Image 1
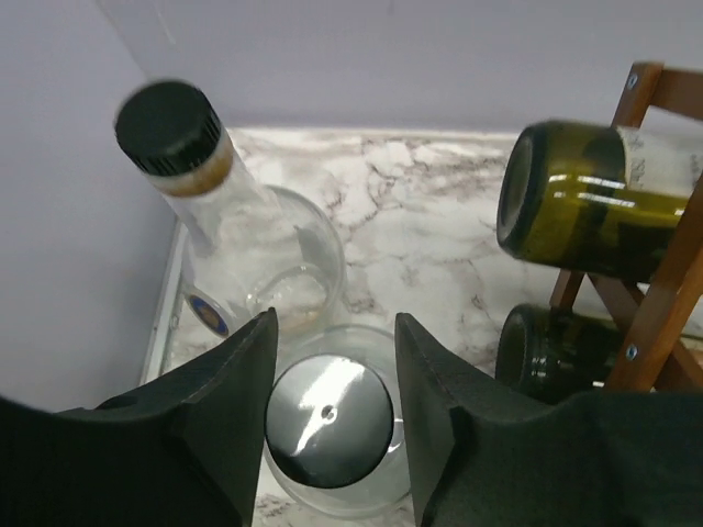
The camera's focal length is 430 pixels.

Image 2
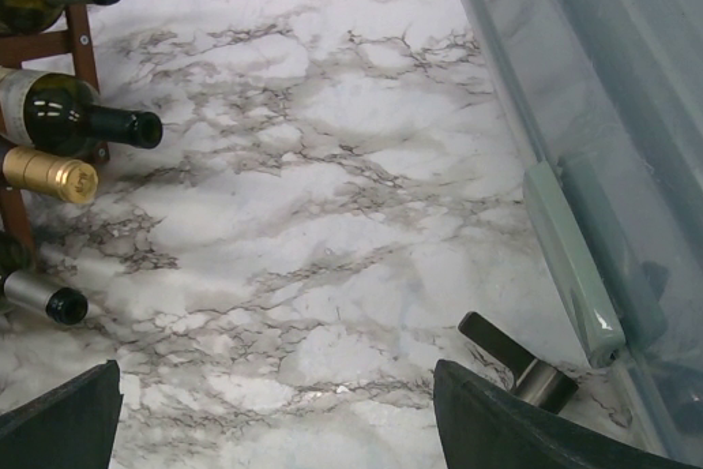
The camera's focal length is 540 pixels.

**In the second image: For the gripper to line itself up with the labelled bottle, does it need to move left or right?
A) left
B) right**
A

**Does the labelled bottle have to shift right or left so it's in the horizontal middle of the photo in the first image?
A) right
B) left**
B

